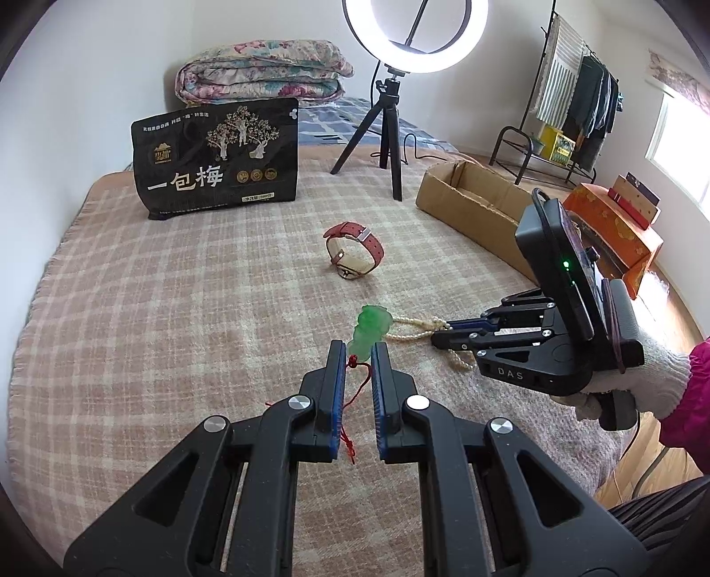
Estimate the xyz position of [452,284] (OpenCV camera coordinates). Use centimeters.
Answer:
(11.1, 0.6, 30.2)

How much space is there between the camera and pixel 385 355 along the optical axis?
0.11 m

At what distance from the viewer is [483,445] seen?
6.3cm

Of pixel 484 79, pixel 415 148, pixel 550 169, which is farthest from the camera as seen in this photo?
pixel 550 169

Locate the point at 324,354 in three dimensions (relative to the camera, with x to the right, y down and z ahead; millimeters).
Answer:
(-26, 62, 222)

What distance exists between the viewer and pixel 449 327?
9.60 inches

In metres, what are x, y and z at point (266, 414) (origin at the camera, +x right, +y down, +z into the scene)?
(-0.027, 0.040, 0.072)

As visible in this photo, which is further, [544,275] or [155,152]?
[155,152]

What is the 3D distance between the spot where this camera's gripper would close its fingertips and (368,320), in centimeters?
1.6

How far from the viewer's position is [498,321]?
21.4 cm

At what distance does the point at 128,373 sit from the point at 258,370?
0.12m

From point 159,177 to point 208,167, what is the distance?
7.3 centimetres

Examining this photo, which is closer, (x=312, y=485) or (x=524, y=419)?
(x=312, y=485)

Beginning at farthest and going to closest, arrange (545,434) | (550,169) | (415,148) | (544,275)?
1. (550,169)
2. (415,148)
3. (545,434)
4. (544,275)

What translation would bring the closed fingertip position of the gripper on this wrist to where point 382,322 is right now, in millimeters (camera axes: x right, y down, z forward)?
(13, -14, 2)

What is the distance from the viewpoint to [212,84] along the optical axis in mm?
766

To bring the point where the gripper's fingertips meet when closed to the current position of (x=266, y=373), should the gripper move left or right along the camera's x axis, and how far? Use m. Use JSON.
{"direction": "left", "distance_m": 0.070}

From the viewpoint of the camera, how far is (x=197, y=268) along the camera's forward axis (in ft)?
0.87

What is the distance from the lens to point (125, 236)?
11.01 inches

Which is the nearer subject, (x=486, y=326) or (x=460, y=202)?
(x=486, y=326)

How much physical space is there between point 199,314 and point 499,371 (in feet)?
0.83

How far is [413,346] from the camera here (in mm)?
238

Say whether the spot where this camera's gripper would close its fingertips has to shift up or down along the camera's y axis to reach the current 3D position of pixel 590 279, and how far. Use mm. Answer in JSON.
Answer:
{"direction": "up", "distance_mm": 35}

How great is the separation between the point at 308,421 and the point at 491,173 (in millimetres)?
527

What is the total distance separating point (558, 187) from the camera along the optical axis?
199.7 centimetres

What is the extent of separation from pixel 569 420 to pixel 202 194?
52.6 cm

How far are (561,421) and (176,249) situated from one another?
469 mm
